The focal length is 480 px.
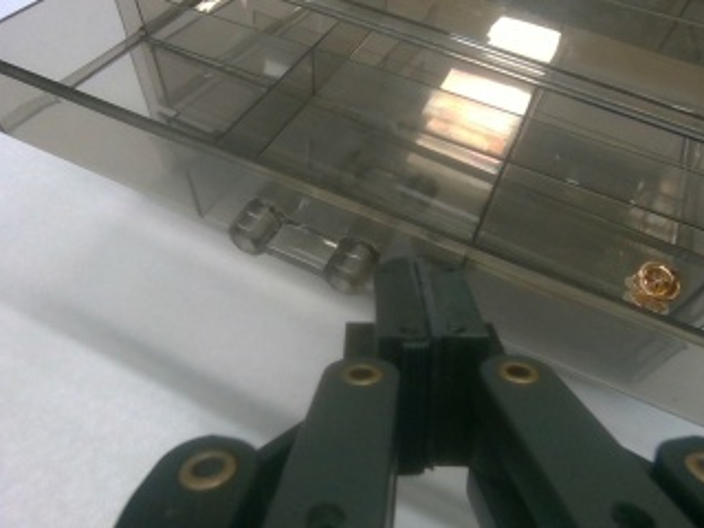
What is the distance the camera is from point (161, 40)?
19.1cm

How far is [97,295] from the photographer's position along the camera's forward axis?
0.661ft

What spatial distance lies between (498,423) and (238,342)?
144 mm

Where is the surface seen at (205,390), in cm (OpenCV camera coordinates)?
(-5.4, 4.7, 18.0)

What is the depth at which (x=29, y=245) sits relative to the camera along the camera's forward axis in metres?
0.21

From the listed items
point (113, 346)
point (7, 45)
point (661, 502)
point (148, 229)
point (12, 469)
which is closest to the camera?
point (661, 502)

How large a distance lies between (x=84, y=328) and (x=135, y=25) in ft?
0.39

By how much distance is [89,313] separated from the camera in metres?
0.20

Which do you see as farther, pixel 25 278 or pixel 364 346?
pixel 25 278

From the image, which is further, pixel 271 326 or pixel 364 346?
pixel 271 326

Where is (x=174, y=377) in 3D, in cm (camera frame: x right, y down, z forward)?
(-6.6, 4.3, 18.3)

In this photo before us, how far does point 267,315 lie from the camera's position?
0.20 m

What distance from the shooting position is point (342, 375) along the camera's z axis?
0.231 feet

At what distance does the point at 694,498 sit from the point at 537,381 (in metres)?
0.02

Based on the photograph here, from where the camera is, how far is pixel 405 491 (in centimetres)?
16.1

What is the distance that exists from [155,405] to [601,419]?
168 mm

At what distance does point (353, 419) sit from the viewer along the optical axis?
0.201 feet
